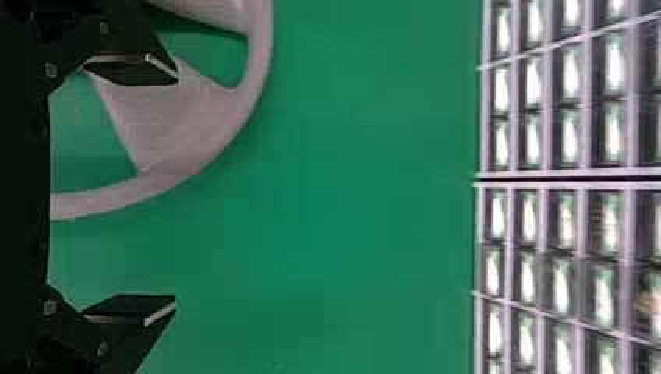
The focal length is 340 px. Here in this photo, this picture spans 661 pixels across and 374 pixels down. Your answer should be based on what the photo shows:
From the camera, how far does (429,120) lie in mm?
459

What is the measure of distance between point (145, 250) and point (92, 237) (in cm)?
4.4

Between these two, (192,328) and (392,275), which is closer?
(192,328)

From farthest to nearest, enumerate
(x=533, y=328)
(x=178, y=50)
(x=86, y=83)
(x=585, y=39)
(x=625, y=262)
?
(x=533, y=328) > (x=585, y=39) > (x=625, y=262) > (x=178, y=50) > (x=86, y=83)

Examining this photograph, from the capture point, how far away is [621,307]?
0.353m

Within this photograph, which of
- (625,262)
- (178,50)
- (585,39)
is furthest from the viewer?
(585,39)

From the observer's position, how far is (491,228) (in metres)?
0.474

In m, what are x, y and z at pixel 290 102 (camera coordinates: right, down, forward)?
(-0.045, -0.097, 0.369)

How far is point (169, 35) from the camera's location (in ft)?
1.063

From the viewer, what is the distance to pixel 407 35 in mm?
440

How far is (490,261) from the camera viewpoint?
46.7 cm

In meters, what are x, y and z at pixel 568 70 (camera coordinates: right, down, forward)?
(0.286, -0.145, 0.404)

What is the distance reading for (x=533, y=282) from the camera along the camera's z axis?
0.423 metres

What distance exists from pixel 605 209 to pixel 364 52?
1.073ft

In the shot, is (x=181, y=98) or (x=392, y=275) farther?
(x=392, y=275)

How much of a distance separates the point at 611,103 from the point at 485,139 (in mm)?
152

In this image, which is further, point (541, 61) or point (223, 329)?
point (541, 61)

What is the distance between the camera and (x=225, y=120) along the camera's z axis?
0.319 m

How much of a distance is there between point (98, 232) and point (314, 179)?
0.211 m

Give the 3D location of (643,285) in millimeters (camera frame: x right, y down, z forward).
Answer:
(317, 98, 340)

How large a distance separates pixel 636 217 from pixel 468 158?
20.3 cm

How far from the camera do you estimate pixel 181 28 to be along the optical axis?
1.079 ft

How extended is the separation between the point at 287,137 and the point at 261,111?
0.039m
